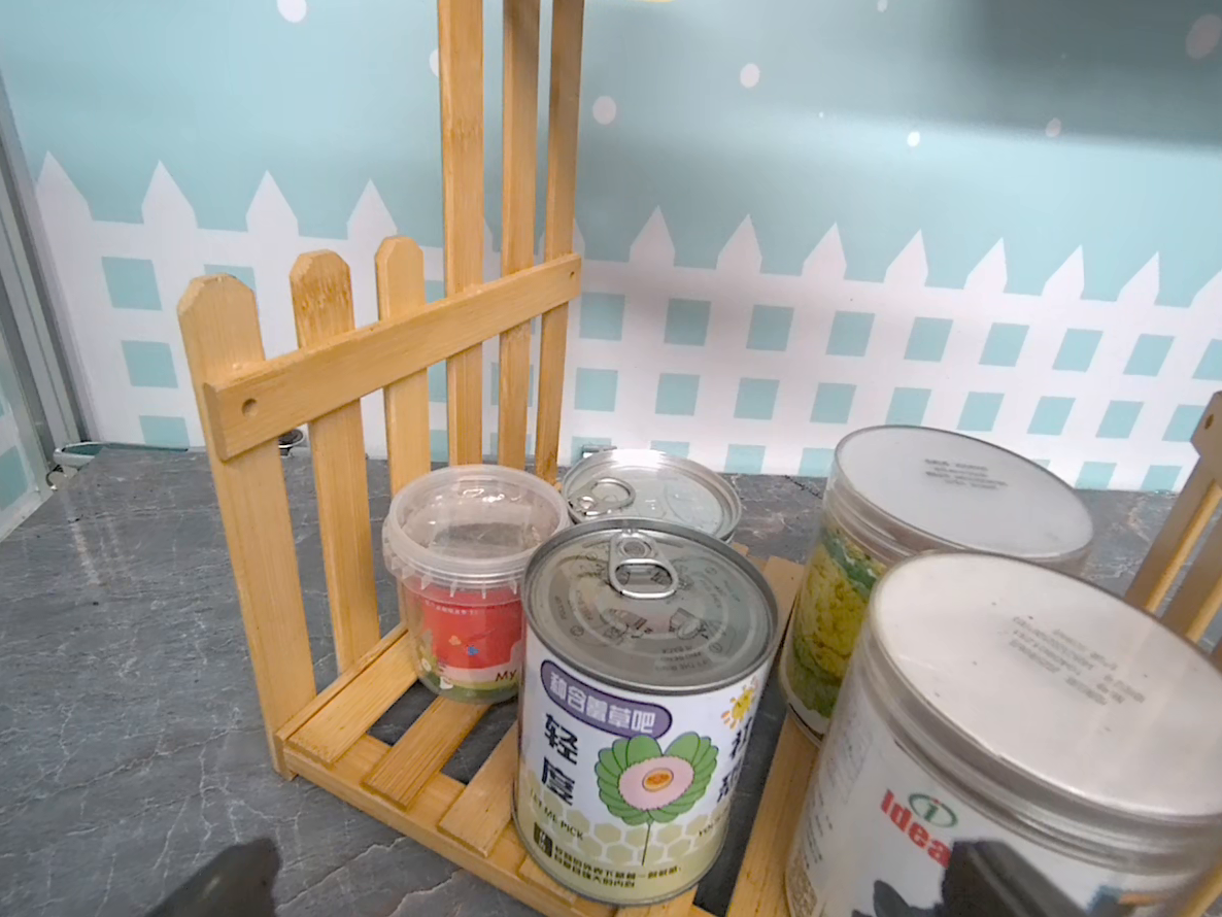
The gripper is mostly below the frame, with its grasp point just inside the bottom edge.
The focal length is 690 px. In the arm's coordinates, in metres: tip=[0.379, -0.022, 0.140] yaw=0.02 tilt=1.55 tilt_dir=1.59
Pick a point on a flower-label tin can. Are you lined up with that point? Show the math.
Flower-label tin can: pixel (636, 712)
Spot straight below the gripper: below the image
Offset right in the image ≈ 0.011 m
Offset up in the image ≈ 0.070 m
Image right, in the arm's axes = (cos(yaw), sin(yaw)) = (cos(0.02), sin(0.02)) = (1.000, 0.020)
Image up, in the arm's axes = (-sin(yaw), cos(yaw)) = (-0.020, 1.000)
Move = offset right × image right + offset up × image up = 0.011 × (1.000, 0.020) + 0.070 × (-0.020, 1.000) = (0.010, 0.070) m
Goal = tip + move = (0.379, -0.022) + (0.010, 0.070) = (0.389, 0.048) m
Distance to move = √(0.010² + 0.070²) = 0.071 m
Lined up (within 0.02 m)? 0.071 ≥ 0.02, so no
